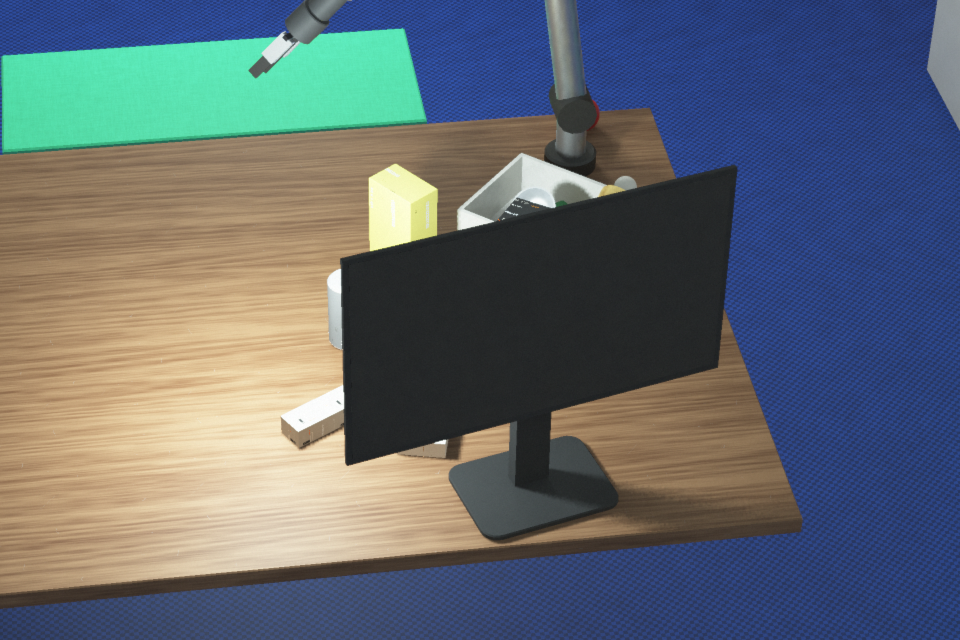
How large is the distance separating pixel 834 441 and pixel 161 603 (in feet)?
4.575

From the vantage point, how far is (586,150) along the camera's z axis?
4.357m

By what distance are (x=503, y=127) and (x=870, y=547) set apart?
1.106m

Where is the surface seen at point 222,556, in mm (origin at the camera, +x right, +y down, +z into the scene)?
(-371, 341, 3600)

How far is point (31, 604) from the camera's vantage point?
355.3cm

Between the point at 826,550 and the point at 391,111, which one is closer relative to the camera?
the point at 826,550

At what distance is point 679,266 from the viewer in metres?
3.562

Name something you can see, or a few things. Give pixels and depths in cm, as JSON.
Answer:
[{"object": "monitor", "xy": [533, 337], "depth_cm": 353.0}]

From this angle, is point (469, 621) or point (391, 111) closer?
point (469, 621)

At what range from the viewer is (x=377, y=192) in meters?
4.065

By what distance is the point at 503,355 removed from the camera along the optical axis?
11.574 feet

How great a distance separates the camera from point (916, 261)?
551.8cm

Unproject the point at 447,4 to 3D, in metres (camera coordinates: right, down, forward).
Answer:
(-0.082, -0.800, 6.333)

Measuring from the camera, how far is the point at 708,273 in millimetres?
3593

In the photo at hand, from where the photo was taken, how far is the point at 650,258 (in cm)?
353.0

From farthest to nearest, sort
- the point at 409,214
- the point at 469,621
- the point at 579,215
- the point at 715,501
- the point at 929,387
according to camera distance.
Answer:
the point at 929,387 > the point at 469,621 > the point at 409,214 > the point at 715,501 > the point at 579,215

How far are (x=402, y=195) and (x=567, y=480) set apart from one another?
1.942ft

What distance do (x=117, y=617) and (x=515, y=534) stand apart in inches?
49.01
